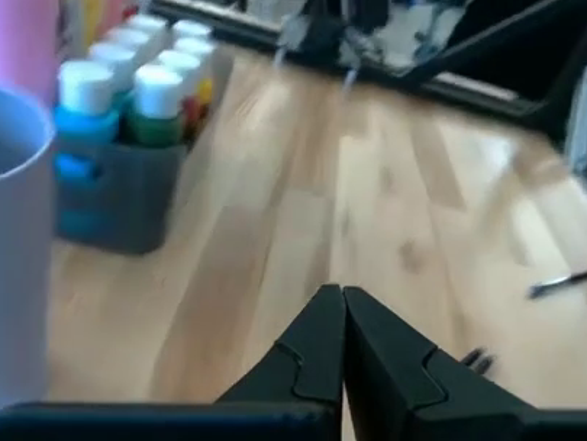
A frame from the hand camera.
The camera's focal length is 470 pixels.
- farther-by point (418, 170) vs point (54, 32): 250 millimetres
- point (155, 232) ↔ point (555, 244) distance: 373 millimetres
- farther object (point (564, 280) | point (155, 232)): Point (564, 280)
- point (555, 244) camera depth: 449 millimetres
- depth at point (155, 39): 333 millimetres
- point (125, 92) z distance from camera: 288 millimetres
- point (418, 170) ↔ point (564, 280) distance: 182 millimetres
